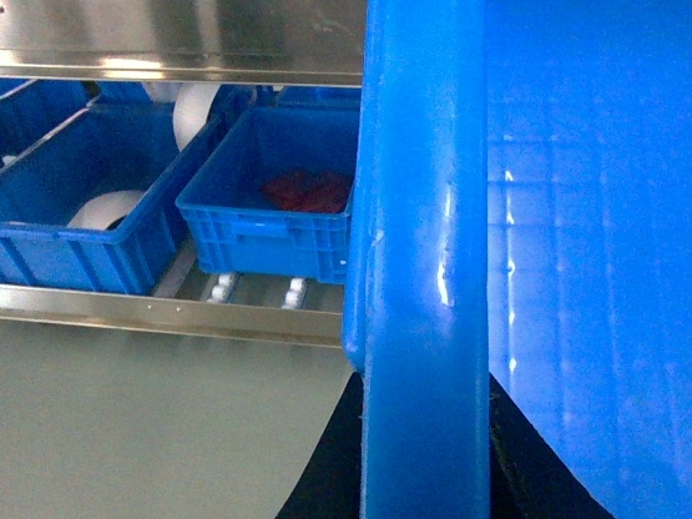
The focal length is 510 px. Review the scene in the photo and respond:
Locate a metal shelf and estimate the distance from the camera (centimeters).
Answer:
(153, 315), 93.4 centimeters

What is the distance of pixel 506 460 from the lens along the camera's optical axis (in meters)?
0.07

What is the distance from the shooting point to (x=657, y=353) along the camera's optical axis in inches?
8.23

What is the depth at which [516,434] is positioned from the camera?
2.95 inches

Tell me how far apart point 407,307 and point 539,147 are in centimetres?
19.3

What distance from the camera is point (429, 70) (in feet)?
0.25

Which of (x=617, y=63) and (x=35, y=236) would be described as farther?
(x=35, y=236)

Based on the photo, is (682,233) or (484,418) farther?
(682,233)

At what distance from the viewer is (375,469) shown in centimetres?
6.2

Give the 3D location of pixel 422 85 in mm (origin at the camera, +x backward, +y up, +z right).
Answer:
(-75, 26, 11)

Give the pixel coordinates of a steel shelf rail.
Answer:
(166, 28)

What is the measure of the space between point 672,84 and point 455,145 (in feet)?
0.76

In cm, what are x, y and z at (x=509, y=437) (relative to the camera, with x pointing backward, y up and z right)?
(-7.4, -2.7, 2.5)

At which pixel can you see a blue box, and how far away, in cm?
(271, 226), 87.8 cm

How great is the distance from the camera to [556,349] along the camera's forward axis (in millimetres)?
211

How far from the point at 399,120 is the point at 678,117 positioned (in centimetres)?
22.8

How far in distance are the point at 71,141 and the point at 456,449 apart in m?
1.28

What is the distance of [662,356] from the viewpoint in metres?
0.21

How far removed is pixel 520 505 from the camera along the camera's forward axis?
0.07 m
